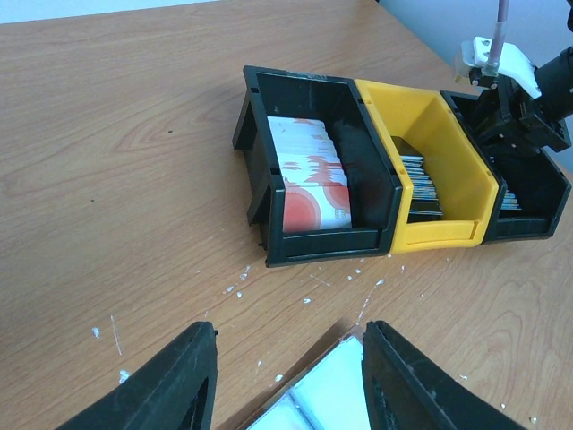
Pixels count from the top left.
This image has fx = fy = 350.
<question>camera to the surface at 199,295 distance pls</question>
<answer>280 mm</answer>
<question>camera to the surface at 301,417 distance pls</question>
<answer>245 mm</answer>
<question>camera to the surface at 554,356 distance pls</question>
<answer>360 mm</answer>
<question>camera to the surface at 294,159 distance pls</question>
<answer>352 mm</answer>
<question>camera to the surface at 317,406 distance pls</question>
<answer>250 mm</answer>
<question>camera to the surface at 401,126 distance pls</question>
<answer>439 mm</answer>
